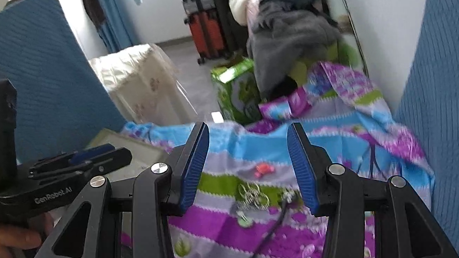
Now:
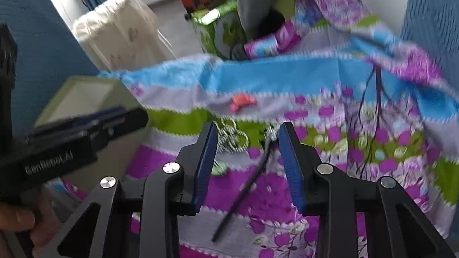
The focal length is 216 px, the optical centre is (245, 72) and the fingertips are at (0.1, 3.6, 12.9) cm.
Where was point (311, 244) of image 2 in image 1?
out of view
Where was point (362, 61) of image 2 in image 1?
[361, 138]
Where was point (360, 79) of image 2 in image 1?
[358, 154]
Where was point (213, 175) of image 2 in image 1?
[241, 226]
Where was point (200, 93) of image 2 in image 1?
[229, 161]
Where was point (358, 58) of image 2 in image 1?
[358, 135]
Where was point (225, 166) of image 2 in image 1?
[252, 220]
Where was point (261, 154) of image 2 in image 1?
[279, 211]
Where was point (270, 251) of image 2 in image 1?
out of view
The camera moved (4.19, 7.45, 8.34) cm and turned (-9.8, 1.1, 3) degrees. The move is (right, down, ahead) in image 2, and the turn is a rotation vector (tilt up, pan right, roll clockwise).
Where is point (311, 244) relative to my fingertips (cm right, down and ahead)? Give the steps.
Same point in image 1: out of view, so can't triangulate
Estimated depth ≈ 15.9 cm
Right of the camera ≈ 6.8 cm
Down from the camera ≈ 17.6 cm
From the fingertips = (right, down, depth) - fingertips = (6.8, 17.6, 15.9) - (0.1, 3.6, 12.9) = (6.7, 14.0, 3.0) cm
Between the fingers? no
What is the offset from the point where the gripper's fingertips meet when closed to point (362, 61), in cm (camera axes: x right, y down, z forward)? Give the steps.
Same point in image 1: (361, 138)
Lens distortion: too large to triangulate
Estimated depth ≈ 31.2 cm
Right of the camera ≈ 19.0 cm
Down from the camera ≈ -1.9 cm
From the fingertips = (right, down, depth) - fingertips = (19.0, -1.9, 31.2) - (0.1, 3.6, 12.9) = (18.9, -5.5, 18.3) cm
Between the fingers? no
